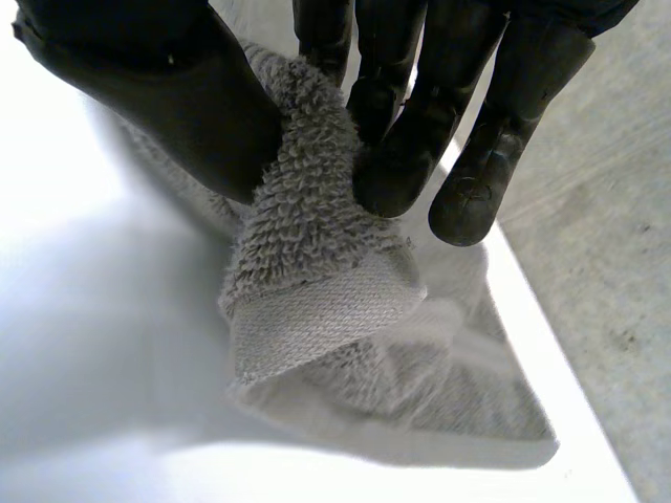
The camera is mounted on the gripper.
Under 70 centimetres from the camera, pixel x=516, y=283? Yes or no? yes
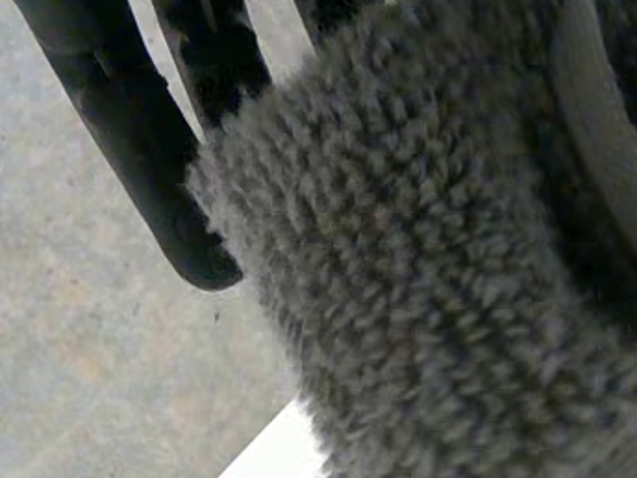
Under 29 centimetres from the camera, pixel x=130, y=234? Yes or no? no
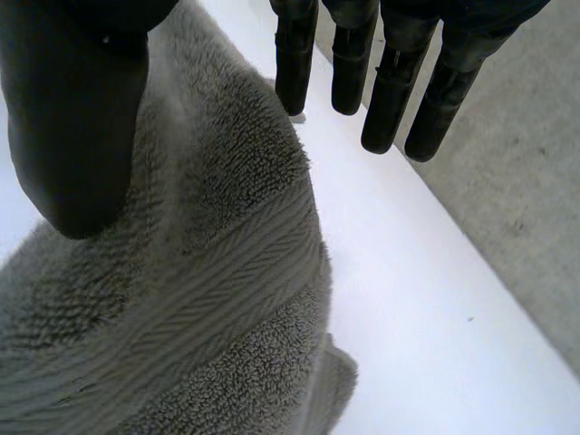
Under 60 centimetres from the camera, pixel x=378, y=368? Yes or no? yes
